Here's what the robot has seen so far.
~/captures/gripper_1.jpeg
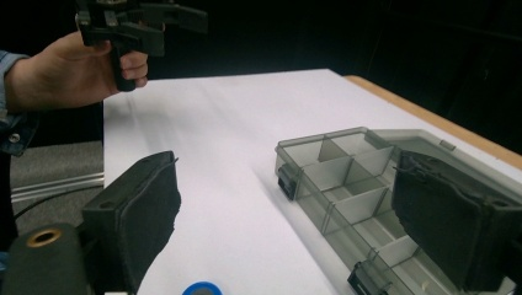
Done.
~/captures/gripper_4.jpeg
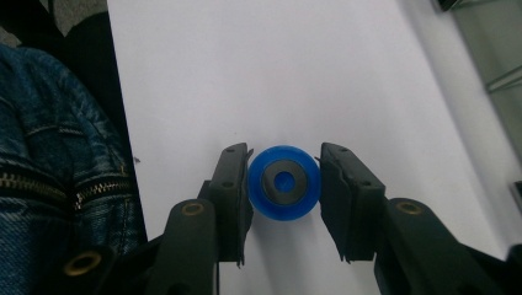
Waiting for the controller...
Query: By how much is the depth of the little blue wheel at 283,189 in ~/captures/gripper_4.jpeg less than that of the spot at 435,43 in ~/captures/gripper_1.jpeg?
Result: 1.242 m
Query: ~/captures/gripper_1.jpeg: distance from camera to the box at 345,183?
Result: Approximately 0.300 m
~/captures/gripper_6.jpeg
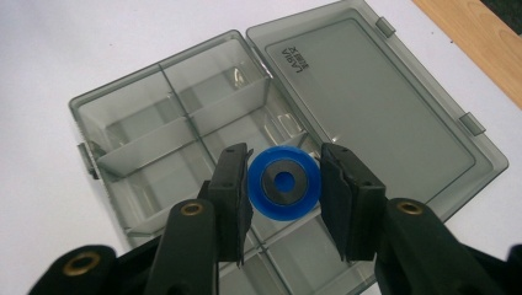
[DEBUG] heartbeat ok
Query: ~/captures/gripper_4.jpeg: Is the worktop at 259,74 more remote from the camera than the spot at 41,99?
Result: No
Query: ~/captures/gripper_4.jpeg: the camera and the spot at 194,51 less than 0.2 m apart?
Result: Yes
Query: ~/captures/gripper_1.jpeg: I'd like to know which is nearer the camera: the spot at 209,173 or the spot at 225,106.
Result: The spot at 209,173
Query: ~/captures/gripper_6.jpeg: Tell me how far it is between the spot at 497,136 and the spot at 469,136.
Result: Approximately 0.033 m
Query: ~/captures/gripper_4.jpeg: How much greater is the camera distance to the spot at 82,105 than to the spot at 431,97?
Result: Approximately 0.060 m
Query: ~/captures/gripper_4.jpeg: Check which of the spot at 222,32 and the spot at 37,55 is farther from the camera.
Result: The spot at 37,55
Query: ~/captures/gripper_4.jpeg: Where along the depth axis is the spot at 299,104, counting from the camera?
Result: Approximately 0.131 m
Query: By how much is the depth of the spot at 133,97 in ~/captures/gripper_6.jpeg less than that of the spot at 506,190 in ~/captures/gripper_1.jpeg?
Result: 0.114 m
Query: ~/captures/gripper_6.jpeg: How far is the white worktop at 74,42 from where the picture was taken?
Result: Approximately 0.242 m
